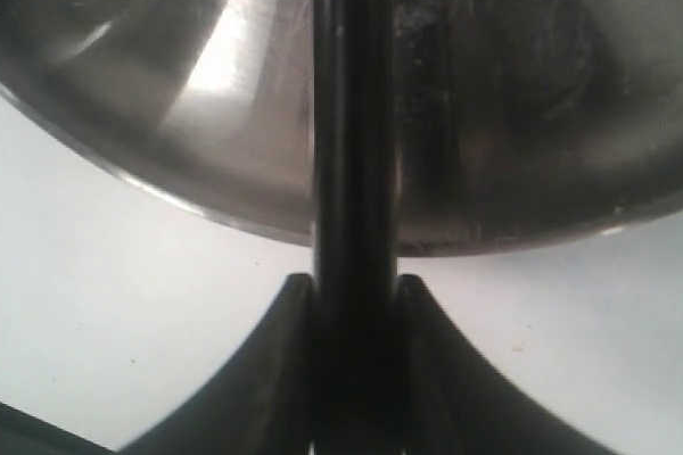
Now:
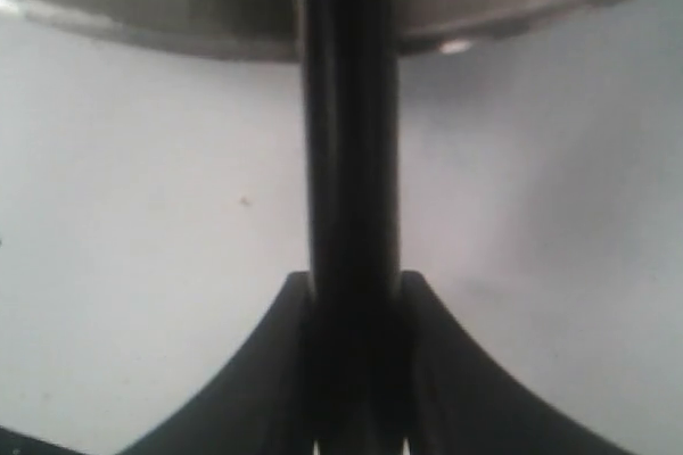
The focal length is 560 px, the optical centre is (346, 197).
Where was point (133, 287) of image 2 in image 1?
hidden
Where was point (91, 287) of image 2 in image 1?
hidden
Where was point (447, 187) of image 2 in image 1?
[594, 333]
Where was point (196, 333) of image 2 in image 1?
hidden
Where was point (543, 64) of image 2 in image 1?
[658, 238]
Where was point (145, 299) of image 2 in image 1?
hidden
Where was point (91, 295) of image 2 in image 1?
hidden
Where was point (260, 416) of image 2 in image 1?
on the gripper
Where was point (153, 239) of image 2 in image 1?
hidden
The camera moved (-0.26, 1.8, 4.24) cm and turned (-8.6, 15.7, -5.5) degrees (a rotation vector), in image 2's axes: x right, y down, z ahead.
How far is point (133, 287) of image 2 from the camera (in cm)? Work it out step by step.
Same point in image 1: hidden, so can't triangulate
Depth by eye ≈ 13.6 cm
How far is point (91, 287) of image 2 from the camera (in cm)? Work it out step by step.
Same point in image 1: hidden, so can't triangulate
Depth by eye ≈ 13.6 cm
